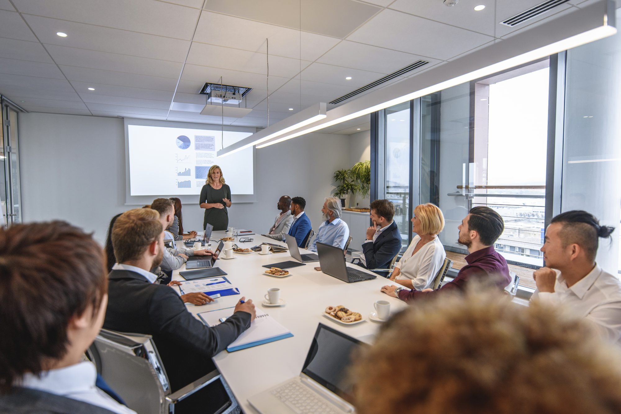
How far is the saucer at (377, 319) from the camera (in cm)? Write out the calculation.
Edge pixels: (370, 312), (384, 321)
Physical span ~ 8.5 cm
Apparent span = sqrt((384 - 370)**2 + (321 - 312)**2) = 17 px
Focal length ~ 340 px
Distance = focal length * physical span / apparent span = 340 * 8.5 / 17 = 170.0 cm
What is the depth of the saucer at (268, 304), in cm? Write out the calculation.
Edge pixels: (261, 302), (285, 302)
Physical span ~ 13.8 cm
Apparent span = 285 - 261 = 24 px
Distance = focal length * physical span / apparent span = 340 * 13.8 / 24 = 195.5 cm
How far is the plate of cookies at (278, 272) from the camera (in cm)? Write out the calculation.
Edge pixels: (264, 270), (289, 275)
Physical span ~ 19.3 cm
Apparent span = sqrt((289 - 264)**2 + (275 - 270)**2) = 25 px
Distance = focal length * physical span / apparent span = 340 * 19.3 / 25 = 262.5 cm
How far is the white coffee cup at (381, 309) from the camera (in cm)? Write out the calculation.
Edge pixels: (382, 300), (382, 320)
Physical span ~ 9.9 cm
Apparent span = 320 - 300 = 20 px
Distance = focal length * physical span / apparent span = 340 * 9.9 / 20 = 168.3 cm
